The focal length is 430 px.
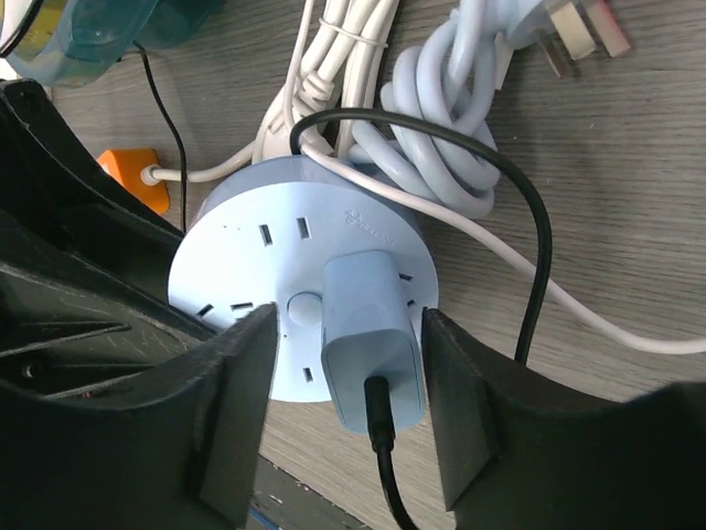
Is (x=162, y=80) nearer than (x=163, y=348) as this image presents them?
No

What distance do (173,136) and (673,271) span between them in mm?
299

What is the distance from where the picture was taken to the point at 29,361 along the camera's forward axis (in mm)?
159

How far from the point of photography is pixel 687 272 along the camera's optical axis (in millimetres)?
141

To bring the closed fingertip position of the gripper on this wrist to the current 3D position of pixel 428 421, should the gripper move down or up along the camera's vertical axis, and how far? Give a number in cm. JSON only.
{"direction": "down", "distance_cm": 6.2}

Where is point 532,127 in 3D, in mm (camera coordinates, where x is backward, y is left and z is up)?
(-161, -66, 51)

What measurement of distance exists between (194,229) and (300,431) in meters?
0.192

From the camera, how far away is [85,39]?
0.626ft

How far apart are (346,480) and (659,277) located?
8.25 inches

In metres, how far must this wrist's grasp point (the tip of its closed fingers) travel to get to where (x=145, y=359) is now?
0.080

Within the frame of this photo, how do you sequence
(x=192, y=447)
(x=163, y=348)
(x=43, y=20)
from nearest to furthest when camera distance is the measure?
(x=192, y=447) < (x=163, y=348) < (x=43, y=20)

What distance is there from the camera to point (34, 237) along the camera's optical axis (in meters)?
0.140

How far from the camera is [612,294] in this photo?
0.156 meters

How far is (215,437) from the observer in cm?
8.7

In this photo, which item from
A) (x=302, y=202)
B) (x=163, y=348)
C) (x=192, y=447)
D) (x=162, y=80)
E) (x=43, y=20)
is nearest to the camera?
(x=192, y=447)

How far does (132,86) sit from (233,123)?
12.1 centimetres

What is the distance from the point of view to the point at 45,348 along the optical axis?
0.525ft

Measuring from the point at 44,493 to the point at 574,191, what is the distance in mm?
167

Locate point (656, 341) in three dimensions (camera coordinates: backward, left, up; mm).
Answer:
(-146, -103, -26)

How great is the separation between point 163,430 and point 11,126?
15.3cm

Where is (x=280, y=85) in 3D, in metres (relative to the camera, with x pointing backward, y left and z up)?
(-0.232, 0.040, 0.096)

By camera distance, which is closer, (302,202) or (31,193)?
(302,202)

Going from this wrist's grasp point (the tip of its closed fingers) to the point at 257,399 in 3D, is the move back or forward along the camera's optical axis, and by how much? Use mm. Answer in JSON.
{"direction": "back", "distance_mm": 29}

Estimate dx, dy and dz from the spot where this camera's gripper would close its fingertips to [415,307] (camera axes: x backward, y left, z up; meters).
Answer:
(-0.007, -0.025, 0.002)

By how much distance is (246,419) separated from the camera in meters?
0.110

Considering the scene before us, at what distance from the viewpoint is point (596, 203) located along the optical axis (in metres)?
0.153

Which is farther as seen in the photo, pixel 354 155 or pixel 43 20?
pixel 43 20
